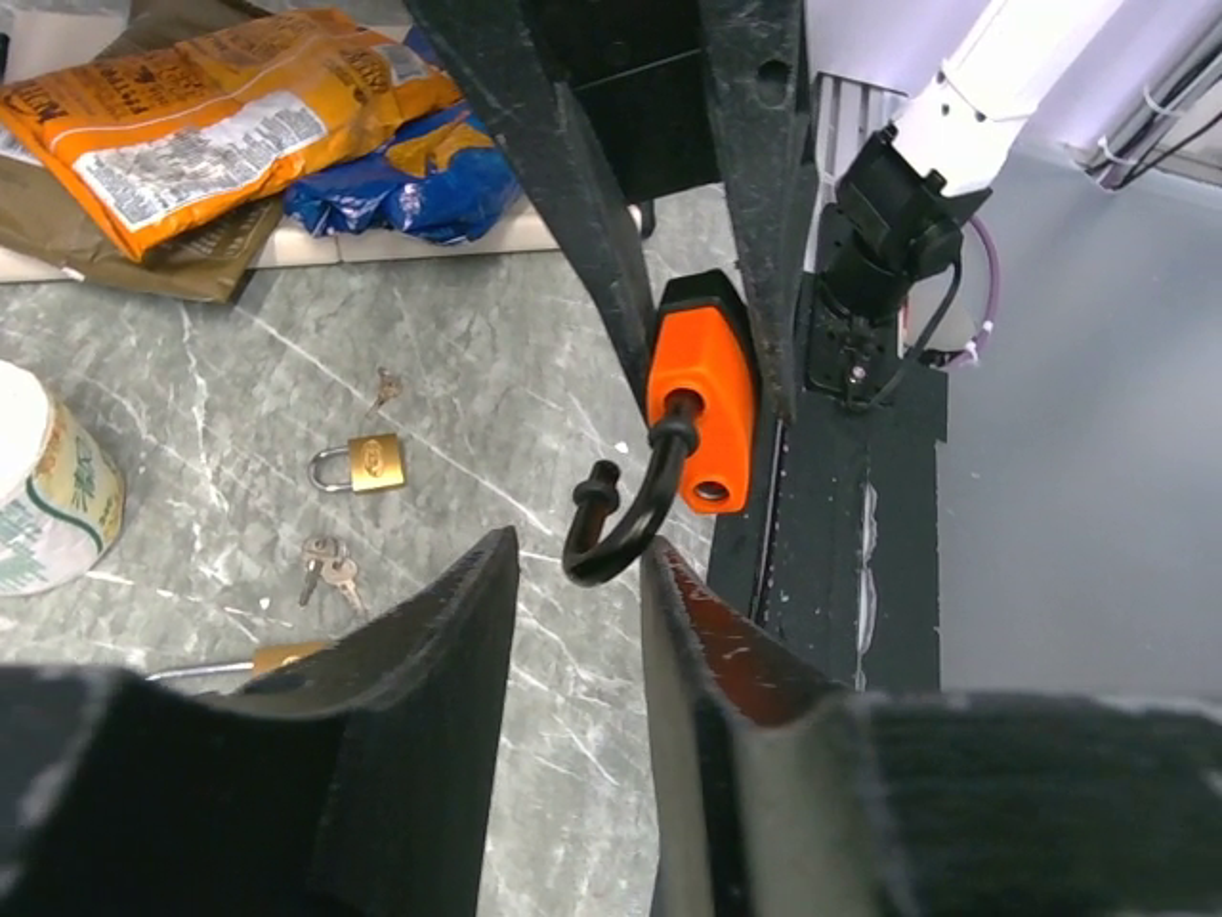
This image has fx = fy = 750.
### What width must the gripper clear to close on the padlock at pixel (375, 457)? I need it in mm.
roughly 35 mm

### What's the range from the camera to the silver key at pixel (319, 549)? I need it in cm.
roughly 45 cm

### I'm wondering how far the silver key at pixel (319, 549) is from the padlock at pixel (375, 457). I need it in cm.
roughly 7 cm

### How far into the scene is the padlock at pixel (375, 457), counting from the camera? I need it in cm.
roughly 48 cm

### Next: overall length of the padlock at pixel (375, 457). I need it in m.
roughly 0.06 m

